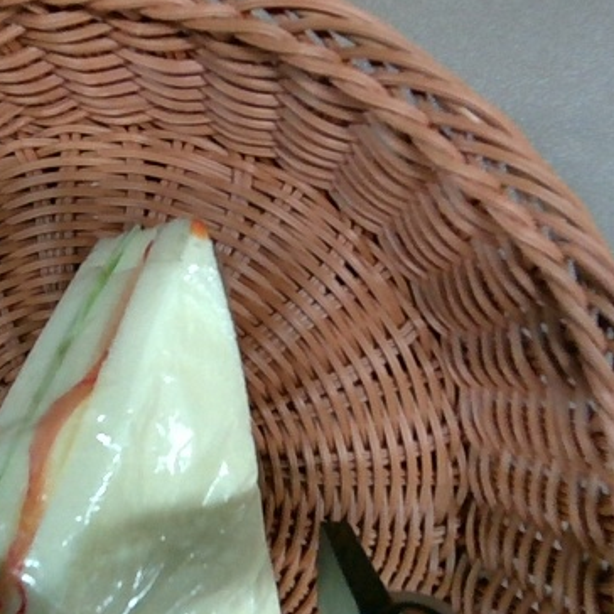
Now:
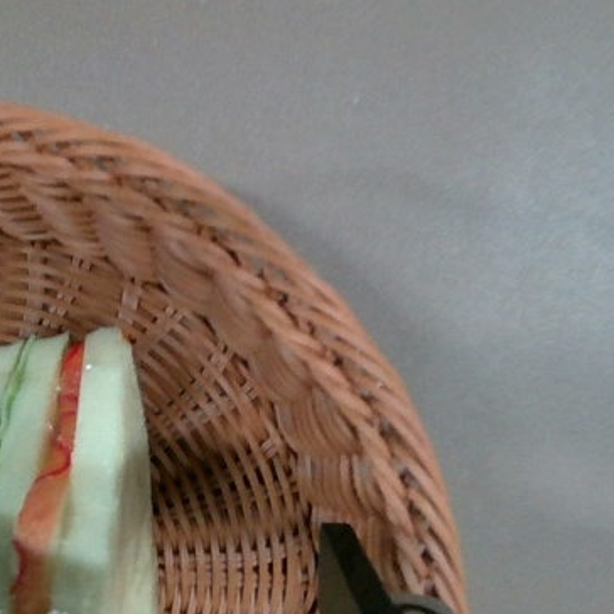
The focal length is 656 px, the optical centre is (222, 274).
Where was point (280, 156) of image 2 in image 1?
[392, 6]
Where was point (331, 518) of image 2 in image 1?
[490, 398]
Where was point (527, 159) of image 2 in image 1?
out of view
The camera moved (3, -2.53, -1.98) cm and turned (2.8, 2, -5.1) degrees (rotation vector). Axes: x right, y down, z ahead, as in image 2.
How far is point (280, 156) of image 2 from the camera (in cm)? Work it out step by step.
Same point in image 1: (392, 6)
Lens distortion: small
With the camera's turn undone = (392, 6) rotated by (-2.8, -2, 5.1) degrees = (386, 59)
Parallax in x = 386 − 280 = 106 px
Pixels from centre = 386 − 222 = 164 px
Depth = (focal length × move right − pixels from centre × move ahead) ÷ parallax = (656 × 3 − 164 × (-1.98)) ÷ 106 = (1968 − (-324.72)) ÷ 106 = 2292.72 ÷ 106 = 21.6 cm
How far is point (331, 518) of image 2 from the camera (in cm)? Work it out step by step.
Same point in image 1: (490, 398)
Lens distortion: small
With the camera's turn undone = (490, 398) rotated by (-2.8, -2, 5.1) degrees = (453, 452)
Parallax in x = 453 − 331 = 122 px
Pixels from centre = 453 − 222 = 231 px
Depth = (focal length × move right − pixels from centre × move ahead) ÷ parallax = (656 × 3 − 231 × (-1.98)) ÷ 122 = (1968 − (-457.38)) ÷ 122 = 2425.38 ÷ 122 = 19.9 cm
